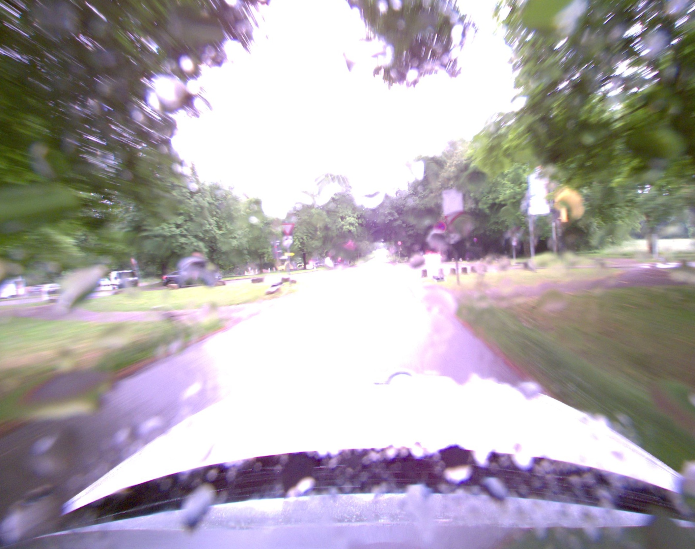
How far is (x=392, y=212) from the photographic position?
49007 mm

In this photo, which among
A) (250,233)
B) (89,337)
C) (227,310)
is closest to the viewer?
(89,337)

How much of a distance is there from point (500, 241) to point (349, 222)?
107 feet

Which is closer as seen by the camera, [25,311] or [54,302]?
[25,311]

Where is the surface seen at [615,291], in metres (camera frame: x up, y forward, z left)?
(-0.52, 8.87, -8.07)

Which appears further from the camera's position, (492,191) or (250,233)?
(250,233)

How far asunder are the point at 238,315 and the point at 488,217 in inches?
1600

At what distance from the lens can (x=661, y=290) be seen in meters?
8.36

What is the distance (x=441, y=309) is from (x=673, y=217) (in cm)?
2316

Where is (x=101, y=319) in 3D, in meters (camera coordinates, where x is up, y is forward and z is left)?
(-1.71, 14.02, 9.71)

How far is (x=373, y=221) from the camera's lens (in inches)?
2058

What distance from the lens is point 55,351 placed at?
335 inches

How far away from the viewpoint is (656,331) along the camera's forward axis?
528 cm

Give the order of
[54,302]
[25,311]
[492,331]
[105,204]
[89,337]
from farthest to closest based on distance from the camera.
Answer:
[54,302], [25,311], [89,337], [105,204], [492,331]

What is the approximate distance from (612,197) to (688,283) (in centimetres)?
2261

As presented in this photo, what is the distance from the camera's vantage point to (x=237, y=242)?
43.3 metres

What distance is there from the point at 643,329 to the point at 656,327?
248 millimetres

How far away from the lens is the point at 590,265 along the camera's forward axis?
18813 millimetres

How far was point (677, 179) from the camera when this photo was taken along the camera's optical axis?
1375 centimetres

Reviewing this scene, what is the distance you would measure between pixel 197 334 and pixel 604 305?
383 inches

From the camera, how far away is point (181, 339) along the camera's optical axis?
23.2 feet

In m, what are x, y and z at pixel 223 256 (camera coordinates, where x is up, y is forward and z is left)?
(2.55, 44.16, 16.14)

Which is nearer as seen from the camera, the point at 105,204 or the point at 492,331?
the point at 492,331
